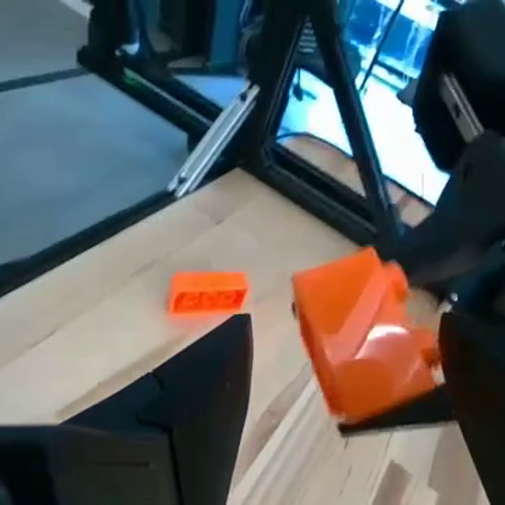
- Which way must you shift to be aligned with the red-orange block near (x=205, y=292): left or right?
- Left.
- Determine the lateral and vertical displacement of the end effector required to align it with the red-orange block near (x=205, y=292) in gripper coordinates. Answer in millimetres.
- Left 99 millimeters, down 111 millimeters.
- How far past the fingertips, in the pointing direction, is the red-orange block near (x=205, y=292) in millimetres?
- 252 millimeters.
